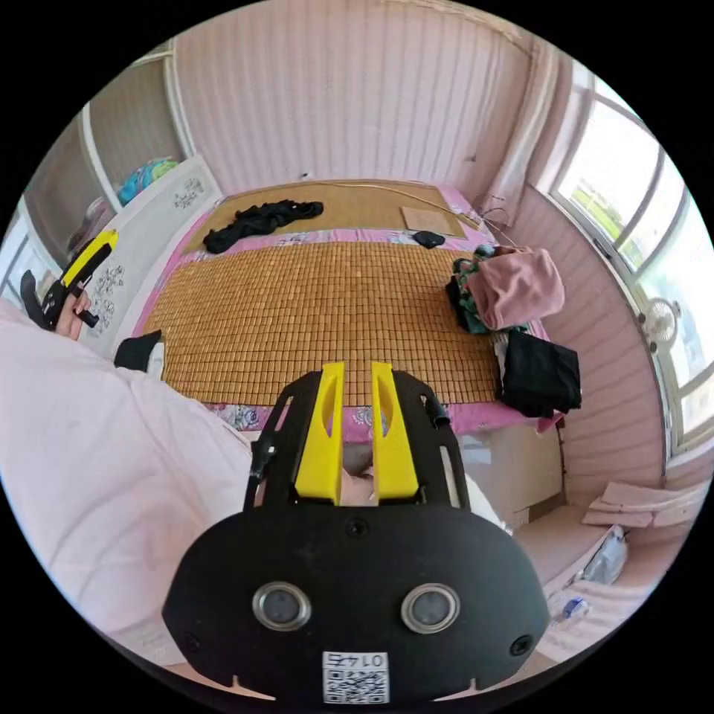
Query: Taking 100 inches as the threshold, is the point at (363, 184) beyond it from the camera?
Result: no
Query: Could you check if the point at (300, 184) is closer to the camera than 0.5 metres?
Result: no
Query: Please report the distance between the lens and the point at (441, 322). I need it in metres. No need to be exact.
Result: I'd estimate 0.79 metres.
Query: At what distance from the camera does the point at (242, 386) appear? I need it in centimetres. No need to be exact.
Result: About 69 centimetres.
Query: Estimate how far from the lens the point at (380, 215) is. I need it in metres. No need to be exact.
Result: 1.09 metres from the camera.
